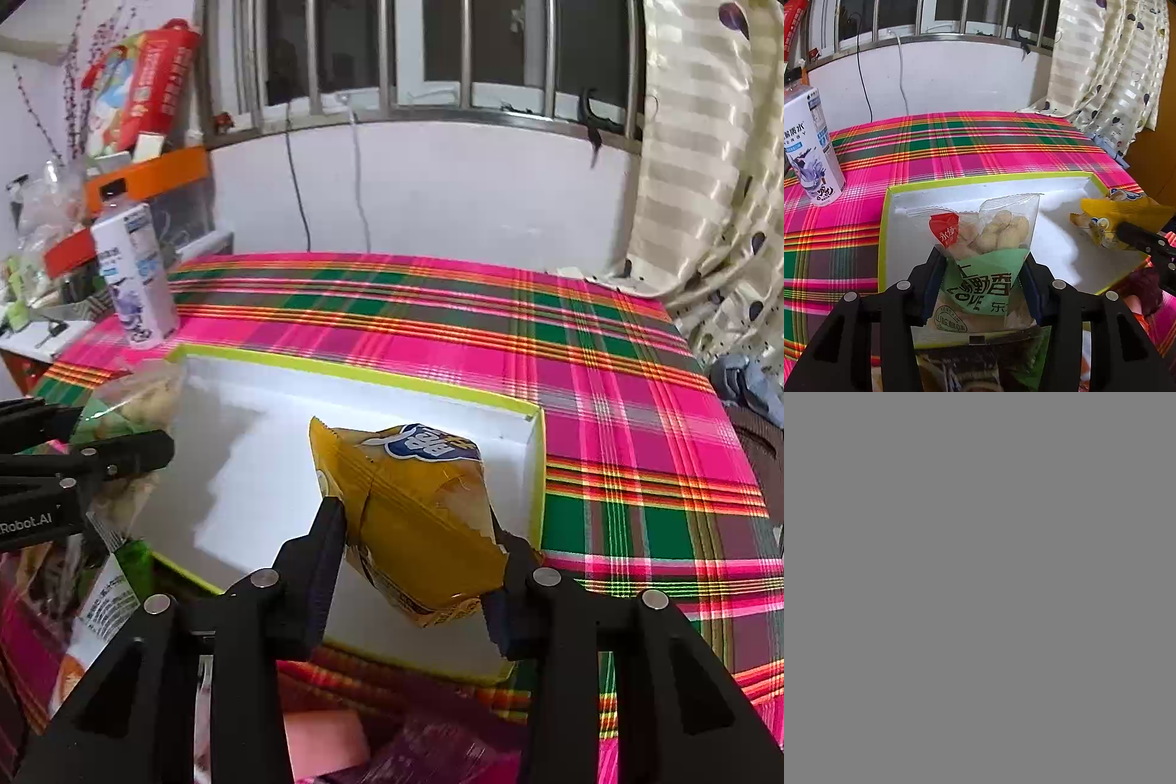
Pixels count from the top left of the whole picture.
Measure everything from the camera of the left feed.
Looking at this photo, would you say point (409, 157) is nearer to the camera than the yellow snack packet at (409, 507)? No.
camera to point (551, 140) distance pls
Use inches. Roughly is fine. It's roughly 18 inches from the lens.
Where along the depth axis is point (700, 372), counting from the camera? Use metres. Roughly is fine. 0.29 metres or so.
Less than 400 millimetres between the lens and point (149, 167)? No.
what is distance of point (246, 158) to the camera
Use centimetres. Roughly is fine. About 62 centimetres.
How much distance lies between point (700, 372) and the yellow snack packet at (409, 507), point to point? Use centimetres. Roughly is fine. About 37 centimetres apart.
